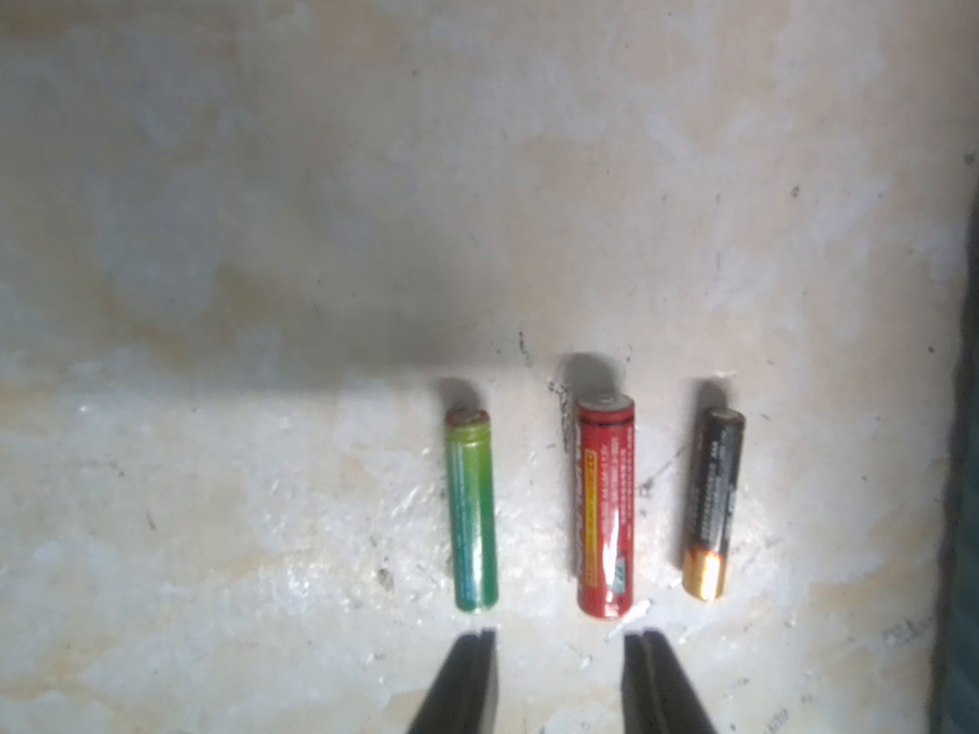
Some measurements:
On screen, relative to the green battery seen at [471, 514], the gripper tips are lower.
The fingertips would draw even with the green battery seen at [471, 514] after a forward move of 39 mm.
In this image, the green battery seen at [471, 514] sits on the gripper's left.
